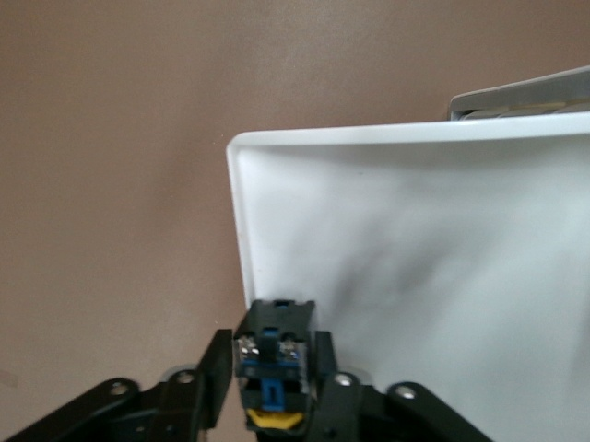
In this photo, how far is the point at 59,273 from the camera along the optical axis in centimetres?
42.7

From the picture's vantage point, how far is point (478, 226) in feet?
0.51

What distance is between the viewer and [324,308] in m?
0.17

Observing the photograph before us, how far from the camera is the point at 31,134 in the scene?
37.9 cm

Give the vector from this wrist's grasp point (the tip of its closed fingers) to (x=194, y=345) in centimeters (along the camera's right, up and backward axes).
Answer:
(-11.7, -9.3, -27.6)

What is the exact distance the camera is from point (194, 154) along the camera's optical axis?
0.37 m

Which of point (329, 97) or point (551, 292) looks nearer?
point (551, 292)

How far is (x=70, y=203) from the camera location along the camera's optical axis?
0.40m

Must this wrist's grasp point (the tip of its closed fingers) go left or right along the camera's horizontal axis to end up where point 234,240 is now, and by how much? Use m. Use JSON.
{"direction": "left", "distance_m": 0.058}

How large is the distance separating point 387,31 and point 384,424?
32.3cm

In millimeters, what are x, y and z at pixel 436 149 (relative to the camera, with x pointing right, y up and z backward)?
(55, 29, -141)

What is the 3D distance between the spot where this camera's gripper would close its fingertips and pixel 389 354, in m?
0.06

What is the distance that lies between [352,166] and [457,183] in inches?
1.74

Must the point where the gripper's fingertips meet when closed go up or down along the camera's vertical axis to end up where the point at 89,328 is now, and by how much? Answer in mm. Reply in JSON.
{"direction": "down", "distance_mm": 74}

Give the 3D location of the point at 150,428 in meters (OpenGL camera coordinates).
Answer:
(-0.037, -0.052, -0.088)

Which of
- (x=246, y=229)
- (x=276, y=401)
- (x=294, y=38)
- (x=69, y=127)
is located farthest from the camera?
(x=69, y=127)

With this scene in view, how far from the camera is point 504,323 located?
16.6 centimetres

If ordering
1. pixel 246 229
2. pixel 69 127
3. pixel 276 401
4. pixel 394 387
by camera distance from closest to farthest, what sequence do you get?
pixel 394 387 < pixel 276 401 < pixel 246 229 < pixel 69 127

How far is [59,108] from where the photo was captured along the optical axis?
0.37 metres

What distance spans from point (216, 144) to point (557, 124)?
0.30 metres

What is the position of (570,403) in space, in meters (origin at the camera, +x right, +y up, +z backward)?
(0.130, -0.087, -0.169)

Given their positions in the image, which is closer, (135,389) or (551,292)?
(135,389)

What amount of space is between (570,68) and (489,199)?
267 millimetres

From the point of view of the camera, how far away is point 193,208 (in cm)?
38.8

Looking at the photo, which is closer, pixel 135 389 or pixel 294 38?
pixel 135 389

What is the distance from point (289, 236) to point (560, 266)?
118mm
